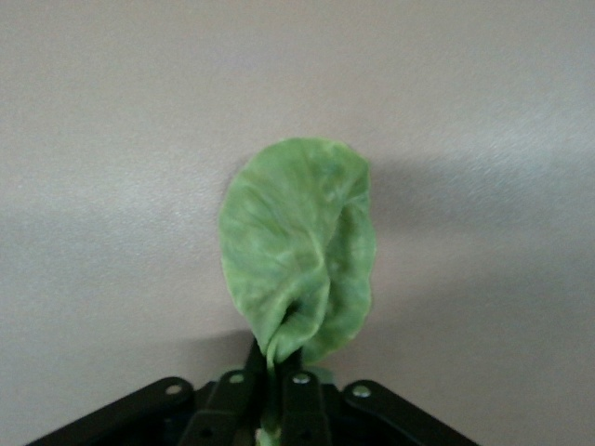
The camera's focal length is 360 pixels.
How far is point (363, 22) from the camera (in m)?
0.149
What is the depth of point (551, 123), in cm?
15.0
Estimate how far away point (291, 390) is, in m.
0.113
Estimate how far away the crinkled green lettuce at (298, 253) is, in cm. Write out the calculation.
Physical span ≈ 9.1 cm
Opposite edges: (288, 140), (308, 363)
Span in pixels = √((308 - 288)² + (363 - 140)²) = 224 px
Depth = focal length × physical span / span in pixels = 360 × 9.1 / 224 = 14.6 cm
